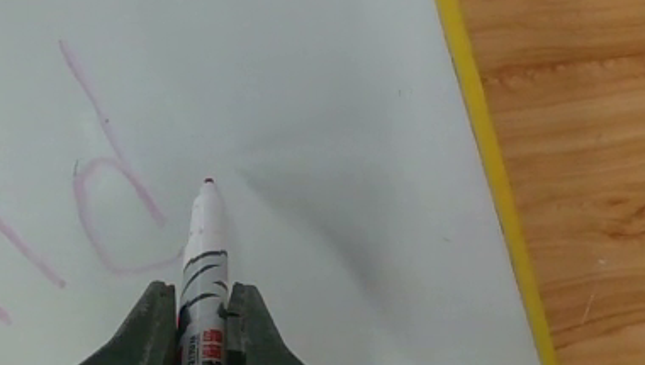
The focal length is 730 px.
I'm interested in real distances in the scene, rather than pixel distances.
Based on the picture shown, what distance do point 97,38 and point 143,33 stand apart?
1.1cm

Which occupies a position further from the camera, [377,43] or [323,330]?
[323,330]

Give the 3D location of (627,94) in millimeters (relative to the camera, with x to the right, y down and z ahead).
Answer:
(140, -41, 358)

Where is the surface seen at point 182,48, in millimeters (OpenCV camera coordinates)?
(-33, -32, 172)

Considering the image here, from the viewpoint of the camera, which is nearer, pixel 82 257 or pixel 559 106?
pixel 82 257

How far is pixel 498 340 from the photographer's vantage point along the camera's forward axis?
0.23 m

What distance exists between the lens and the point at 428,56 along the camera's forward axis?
0.18m

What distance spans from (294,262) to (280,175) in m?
0.03

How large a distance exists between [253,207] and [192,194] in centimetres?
1.7

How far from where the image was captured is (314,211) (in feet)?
0.65

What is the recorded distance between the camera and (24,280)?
0.643 ft

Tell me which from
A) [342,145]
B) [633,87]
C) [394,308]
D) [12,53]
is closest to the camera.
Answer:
[12,53]

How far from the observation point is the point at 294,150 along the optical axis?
0.19 metres

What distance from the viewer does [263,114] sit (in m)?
0.18

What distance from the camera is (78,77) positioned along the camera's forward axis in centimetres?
17.1

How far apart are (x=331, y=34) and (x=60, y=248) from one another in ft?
0.30

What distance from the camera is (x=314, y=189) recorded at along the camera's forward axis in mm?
194

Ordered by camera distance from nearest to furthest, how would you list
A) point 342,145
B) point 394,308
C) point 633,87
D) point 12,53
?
point 12,53
point 342,145
point 394,308
point 633,87

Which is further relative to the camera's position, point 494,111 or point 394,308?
point 494,111

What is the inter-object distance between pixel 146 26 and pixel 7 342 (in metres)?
0.11

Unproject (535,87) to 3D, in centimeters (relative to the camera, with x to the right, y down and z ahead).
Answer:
(10.1, -4.5, 36.6)

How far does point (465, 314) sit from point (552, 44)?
198 millimetres

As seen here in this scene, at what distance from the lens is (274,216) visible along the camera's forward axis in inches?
7.71
